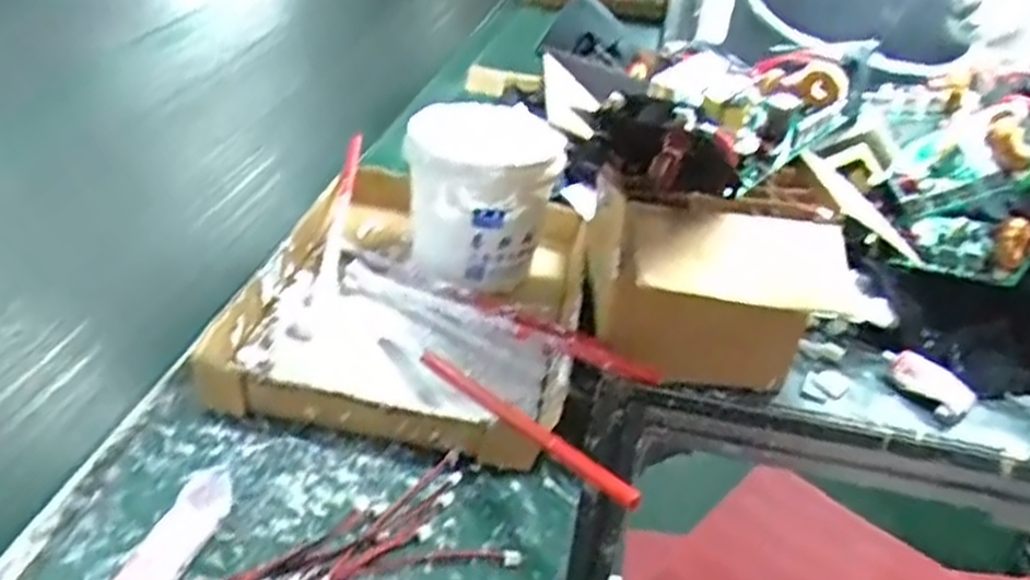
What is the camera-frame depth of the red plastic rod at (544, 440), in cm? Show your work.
Edges: (422, 355), (639, 505)
Real size across the view ≈ 15.8 cm
Size in pixels = √((639 − 422)² + (505 − 355)²) = 264 px
Focal length ≈ 840 px
Distance = focal length × real size / size in pixels = 840 × 15.8 / 264 = 50.3 cm
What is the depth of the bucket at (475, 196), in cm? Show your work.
Edges: (484, 103), (484, 292)
Real size across the view ≈ 15.5 cm
Size in pixels = 292 − 103 = 189 px
Distance = focal length × real size / size in pixels = 840 × 15.5 / 189 = 68.9 cm
